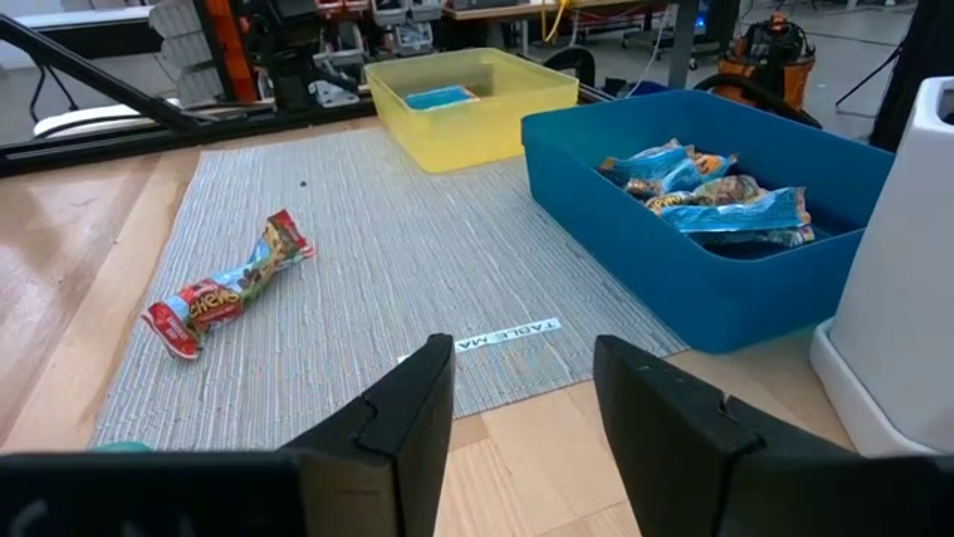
Input: Is the blue tray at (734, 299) beyond where the jaws end up after a 30 cm advance along their pointing direction? Write 1 for yes and 0 for no.
Output: 0
Input: Looking at this frame, should the TCP go left to align with the blue tray? Write 1 for yes and 0 for no.
Output: 0
